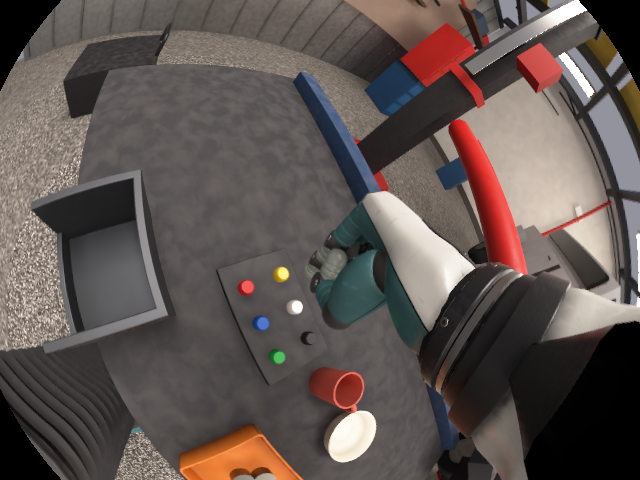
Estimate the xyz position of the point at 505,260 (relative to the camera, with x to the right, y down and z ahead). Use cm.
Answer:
(72.5, 8.0, 60.6)

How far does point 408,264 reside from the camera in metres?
0.08

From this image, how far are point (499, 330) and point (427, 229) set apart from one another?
62 millimetres

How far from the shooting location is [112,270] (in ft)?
0.70

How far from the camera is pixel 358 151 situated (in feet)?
1.99

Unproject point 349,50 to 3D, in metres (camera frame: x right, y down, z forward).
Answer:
(0.583, -3.745, 2.995)

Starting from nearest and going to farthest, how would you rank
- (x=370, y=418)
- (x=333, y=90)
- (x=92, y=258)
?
1. (x=92, y=258)
2. (x=370, y=418)
3. (x=333, y=90)

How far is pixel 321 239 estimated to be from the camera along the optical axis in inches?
19.10

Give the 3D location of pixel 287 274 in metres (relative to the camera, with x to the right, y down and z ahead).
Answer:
(-0.057, 0.061, 0.369)

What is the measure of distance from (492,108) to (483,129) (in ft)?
2.38

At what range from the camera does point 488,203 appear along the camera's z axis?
2.512ft

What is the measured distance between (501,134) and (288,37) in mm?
5573

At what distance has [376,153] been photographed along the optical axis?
1.69 meters

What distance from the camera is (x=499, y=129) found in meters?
3.70

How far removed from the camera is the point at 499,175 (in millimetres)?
4112

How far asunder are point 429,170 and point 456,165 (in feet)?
2.30

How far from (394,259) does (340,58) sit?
15.804 ft

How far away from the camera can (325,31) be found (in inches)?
95.43

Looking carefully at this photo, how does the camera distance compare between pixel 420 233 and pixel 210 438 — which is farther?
pixel 210 438

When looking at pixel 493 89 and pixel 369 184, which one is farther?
pixel 493 89

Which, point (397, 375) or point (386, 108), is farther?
point (386, 108)

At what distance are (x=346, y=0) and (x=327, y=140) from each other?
11.969ft

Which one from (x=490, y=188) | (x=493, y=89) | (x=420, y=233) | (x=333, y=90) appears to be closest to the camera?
(x=420, y=233)
